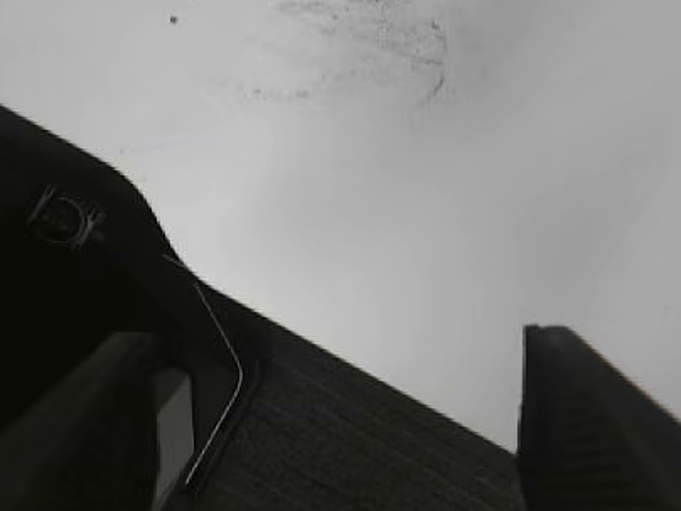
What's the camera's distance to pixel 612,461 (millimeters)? 88 mm from the camera.
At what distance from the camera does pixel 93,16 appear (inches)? About 13.0 in.
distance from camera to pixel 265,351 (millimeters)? 1067 mm, roughly.
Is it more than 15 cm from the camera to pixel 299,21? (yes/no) Yes
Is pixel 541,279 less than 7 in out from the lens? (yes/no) No
